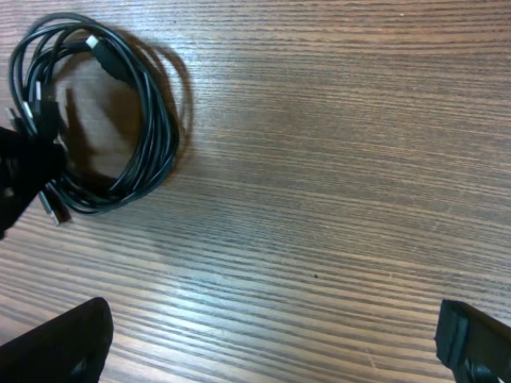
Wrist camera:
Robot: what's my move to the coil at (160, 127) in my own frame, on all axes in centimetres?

Left: 8 cm / up: 1 cm / forward: 16 cm

